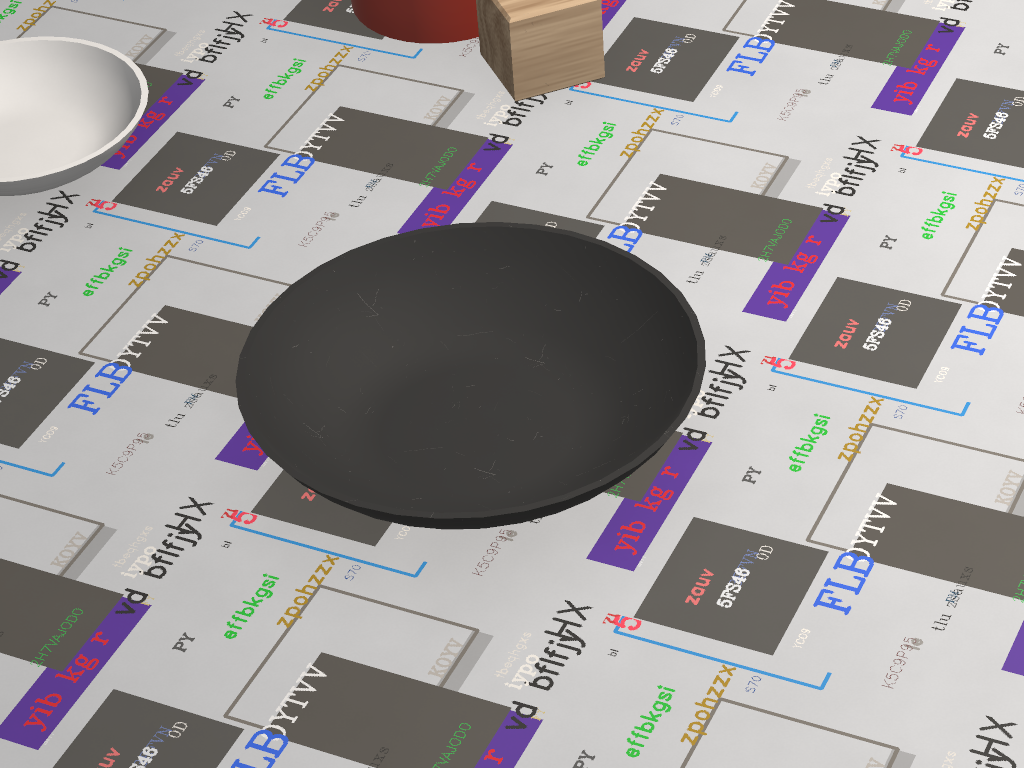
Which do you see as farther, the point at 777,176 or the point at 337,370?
the point at 777,176

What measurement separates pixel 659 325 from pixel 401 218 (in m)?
0.16

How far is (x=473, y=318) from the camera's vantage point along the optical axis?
3.583ft

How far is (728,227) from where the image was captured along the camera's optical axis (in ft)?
3.76

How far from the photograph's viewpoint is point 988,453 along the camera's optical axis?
102.7cm

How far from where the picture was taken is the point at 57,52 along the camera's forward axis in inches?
48.98

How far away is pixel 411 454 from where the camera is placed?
1.04 metres

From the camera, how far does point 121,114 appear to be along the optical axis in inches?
47.96

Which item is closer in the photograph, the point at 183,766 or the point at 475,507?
the point at 183,766

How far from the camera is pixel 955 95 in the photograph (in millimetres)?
1210

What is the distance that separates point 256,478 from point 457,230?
132 millimetres

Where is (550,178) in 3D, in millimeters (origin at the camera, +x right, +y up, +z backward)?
(16, 87, -1181)

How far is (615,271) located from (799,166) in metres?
0.14

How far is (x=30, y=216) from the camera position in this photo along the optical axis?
3.882ft

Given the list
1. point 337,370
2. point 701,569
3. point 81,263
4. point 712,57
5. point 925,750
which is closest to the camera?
point 925,750

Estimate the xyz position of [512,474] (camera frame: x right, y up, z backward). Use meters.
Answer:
(0.000, -0.033, -1.029)

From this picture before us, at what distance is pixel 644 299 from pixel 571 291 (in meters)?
0.03
